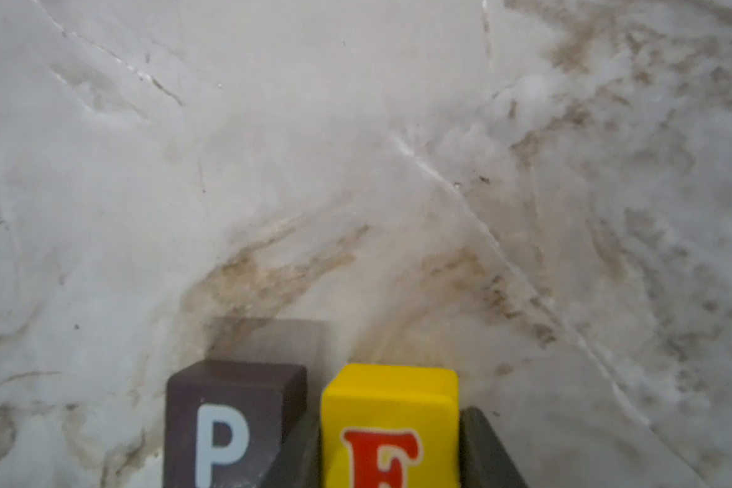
Q: What direction, left or right, puts the gripper in line with the dark block at (x=224, y=438)?
A: Left
Q: Fingertips to the yellow block at (x=389, y=460): how far?
A: 0.01 meters
